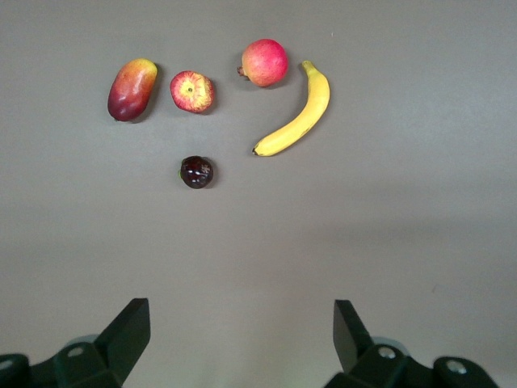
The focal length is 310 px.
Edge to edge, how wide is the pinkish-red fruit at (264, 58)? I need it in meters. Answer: About 0.078 m.
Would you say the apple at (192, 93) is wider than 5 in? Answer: No.
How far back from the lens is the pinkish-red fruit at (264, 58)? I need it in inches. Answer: About 20.1 in.
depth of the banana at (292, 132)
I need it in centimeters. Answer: About 55.7 cm.
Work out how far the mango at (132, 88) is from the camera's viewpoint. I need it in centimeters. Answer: About 54.6 cm.
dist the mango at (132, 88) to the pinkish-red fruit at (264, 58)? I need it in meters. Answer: About 0.238 m.
